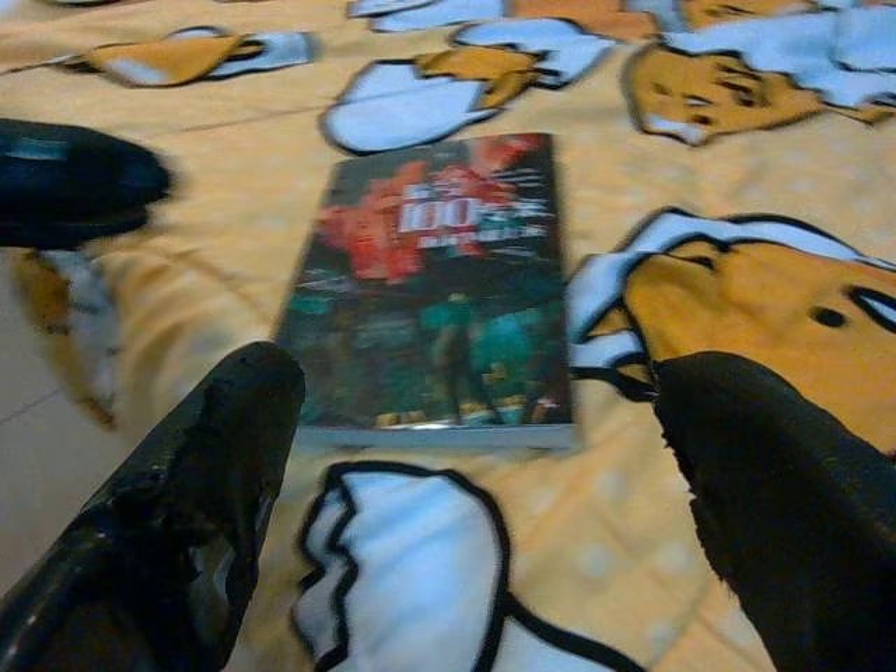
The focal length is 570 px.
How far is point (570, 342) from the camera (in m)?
0.25
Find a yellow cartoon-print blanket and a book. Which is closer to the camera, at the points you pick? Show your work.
Yellow cartoon-print blanket: at (723, 129), depth ≈ 35.6 cm
Book: at (424, 318), depth ≈ 26.9 cm
Compare the depths: 26.9 < 35.6
Closer to the camera: book
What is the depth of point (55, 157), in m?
0.16
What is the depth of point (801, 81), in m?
0.39
